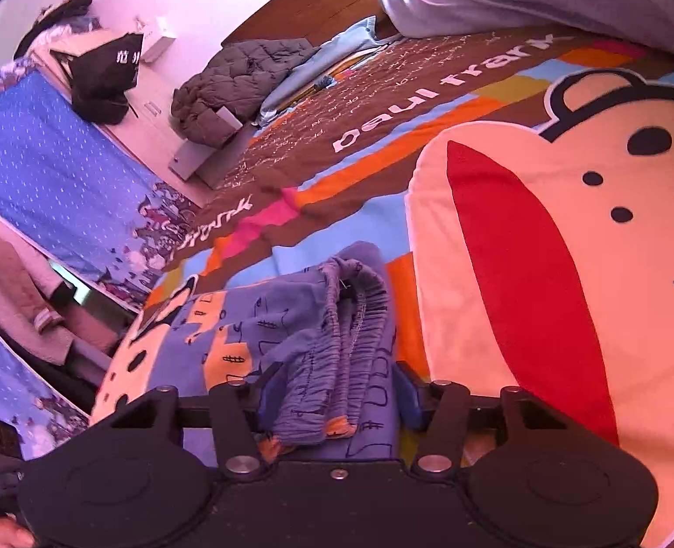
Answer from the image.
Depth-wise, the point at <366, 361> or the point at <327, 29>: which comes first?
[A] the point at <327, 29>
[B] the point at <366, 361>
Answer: [B]
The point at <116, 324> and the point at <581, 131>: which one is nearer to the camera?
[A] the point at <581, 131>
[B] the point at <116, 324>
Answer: [A]
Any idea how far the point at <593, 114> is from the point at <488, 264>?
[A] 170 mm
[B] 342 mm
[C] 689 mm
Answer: [A]
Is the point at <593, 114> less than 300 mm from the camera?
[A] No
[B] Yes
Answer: [B]
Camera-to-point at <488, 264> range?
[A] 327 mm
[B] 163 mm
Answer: [B]
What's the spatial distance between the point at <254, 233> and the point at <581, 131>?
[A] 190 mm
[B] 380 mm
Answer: [B]
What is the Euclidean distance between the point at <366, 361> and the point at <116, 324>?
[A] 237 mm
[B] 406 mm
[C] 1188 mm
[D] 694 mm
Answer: [C]
